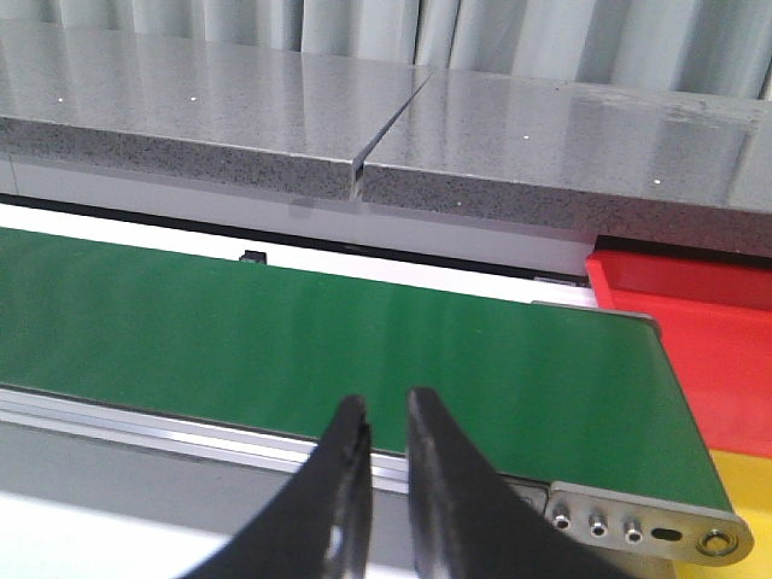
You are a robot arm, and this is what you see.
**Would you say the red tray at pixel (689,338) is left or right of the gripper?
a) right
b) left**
a

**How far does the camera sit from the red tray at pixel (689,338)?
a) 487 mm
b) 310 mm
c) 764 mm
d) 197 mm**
a

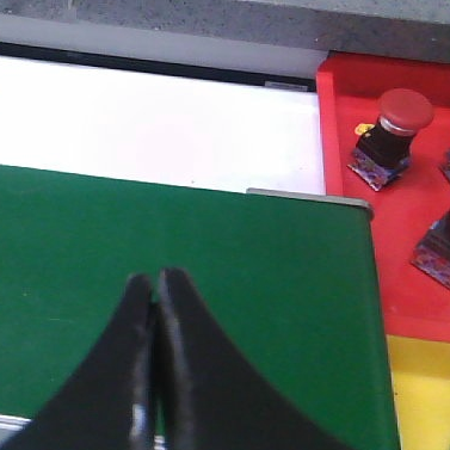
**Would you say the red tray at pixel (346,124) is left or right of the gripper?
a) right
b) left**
a

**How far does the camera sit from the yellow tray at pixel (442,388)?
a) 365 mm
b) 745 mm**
a

